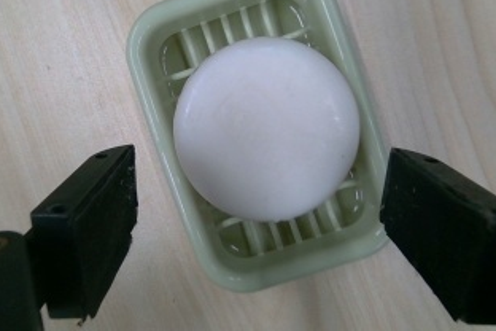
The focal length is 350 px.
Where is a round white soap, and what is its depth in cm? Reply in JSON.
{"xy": [267, 139], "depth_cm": 11.3}
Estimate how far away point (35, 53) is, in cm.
17.1
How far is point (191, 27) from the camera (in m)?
0.141
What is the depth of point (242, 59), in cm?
11.3
